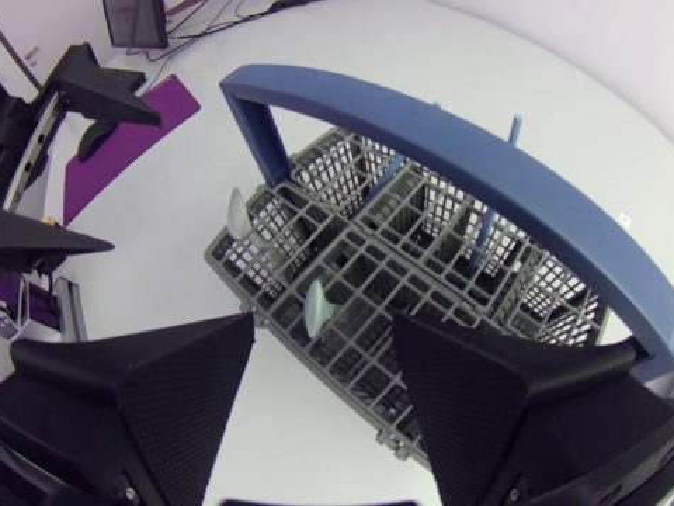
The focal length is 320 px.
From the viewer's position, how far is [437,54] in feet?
1.417

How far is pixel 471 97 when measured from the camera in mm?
373

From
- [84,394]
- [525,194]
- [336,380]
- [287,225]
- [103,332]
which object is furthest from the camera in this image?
[103,332]

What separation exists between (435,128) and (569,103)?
1.505ft

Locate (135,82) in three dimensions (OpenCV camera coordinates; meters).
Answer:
(-0.497, -0.416, 0.590)

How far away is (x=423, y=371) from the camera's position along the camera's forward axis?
0.090 metres

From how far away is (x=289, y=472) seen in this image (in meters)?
0.227

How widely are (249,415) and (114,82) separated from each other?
0.278 m

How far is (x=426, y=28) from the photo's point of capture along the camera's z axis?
1.570 ft

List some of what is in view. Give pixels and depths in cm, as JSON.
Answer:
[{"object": "purple mat", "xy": [167, 110], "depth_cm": 50.7}, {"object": "pale green spoon", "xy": [316, 304], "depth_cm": 11.7}]

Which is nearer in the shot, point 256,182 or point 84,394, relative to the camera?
point 84,394

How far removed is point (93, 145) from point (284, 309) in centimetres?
64.8

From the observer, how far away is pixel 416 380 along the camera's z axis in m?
0.096

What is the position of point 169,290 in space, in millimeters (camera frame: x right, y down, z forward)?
(-191, 45, 329)

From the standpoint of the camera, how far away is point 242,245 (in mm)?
193

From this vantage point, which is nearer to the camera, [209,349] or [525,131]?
[209,349]

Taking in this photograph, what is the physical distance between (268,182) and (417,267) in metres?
0.109

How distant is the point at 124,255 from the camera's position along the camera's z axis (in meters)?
0.369
